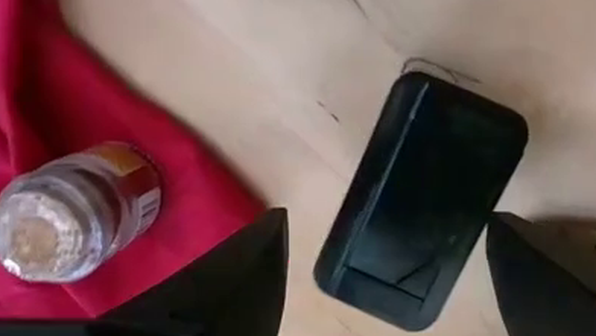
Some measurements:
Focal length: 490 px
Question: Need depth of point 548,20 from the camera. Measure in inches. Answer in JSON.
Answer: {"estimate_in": 6.3}

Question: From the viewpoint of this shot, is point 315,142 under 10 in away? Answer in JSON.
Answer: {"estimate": true}

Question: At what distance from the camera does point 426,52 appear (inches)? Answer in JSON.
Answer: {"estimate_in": 6.8}

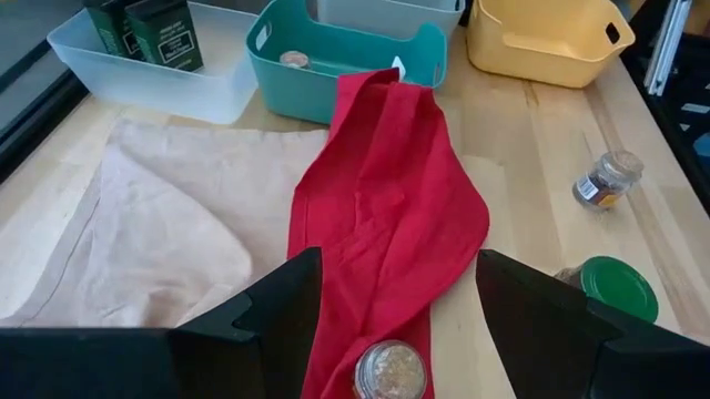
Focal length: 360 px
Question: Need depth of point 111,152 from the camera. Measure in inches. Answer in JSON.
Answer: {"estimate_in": 13.6}

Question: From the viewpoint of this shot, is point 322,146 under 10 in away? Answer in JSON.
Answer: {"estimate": false}

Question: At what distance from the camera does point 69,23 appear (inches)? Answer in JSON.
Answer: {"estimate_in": 14.3}

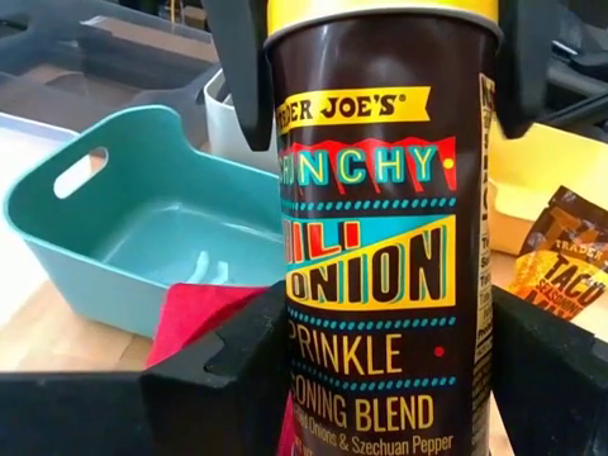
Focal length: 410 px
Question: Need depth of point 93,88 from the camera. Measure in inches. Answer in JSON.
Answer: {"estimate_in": 17.7}

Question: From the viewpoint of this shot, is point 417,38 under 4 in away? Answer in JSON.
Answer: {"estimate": true}

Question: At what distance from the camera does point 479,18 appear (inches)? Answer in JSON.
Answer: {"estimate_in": 2.8}

